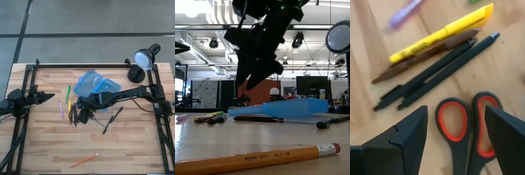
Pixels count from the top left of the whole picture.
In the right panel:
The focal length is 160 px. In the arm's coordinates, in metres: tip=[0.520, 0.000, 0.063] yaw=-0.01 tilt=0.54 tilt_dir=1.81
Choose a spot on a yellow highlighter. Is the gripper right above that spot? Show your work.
Yellow highlighter: pixel (441, 31)
Spot straight below the gripper: (463, 113)
Gap right in the image ≈ -0.024 m
Gap up in the image ≈ 0.092 m
Image right, in the arm's axes = (cos(yaw), sin(yaw)) = (cos(-0.01), sin(-0.01)) = (1.000, -0.010)
Image up, in the arm's axes = (-sin(yaw), cos(yaw)) = (0.010, 1.000)
Move = gap right × image right + gap up × image up = -0.024 × (1.000, -0.010) + 0.092 × (0.010, 1.000) = (-0.023, 0.092) m
Target = tip + move = (0.520, 0.000) + (-0.023, 0.092) = (0.497, 0.092) m
Length of the move = √((-0.023)² + 0.092²) = 0.095 m
Lined up (within 0.02 m)? 0.095 ≥ 0.02, so no
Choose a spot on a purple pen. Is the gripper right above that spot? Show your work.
Purple pen: pixel (404, 11)
Spot straight below the gripper: (463, 113)
Gap right in the image ≈ -0.072 m
Gap up in the image ≈ 0.125 m
Image right, in the arm's axes = (cos(yaw), sin(yaw)) = (cos(-0.01), sin(-0.01)) = (1.000, -0.010)
Image up, in the arm's axes = (-sin(yaw), cos(yaw)) = (0.010, 1.000)
Move = gap right × image right + gap up × image up = -0.072 × (1.000, -0.010) + 0.125 × (0.010, 1.000) = (-0.071, 0.126) m
Target = tip + move = (0.520, 0.000) + (-0.071, 0.126) = (0.449, 0.126) m
Length of the move = √((-0.071)² + 0.126²) = 0.145 m
Lined up (within 0.02 m)? 0.145 ≥ 0.02, so no
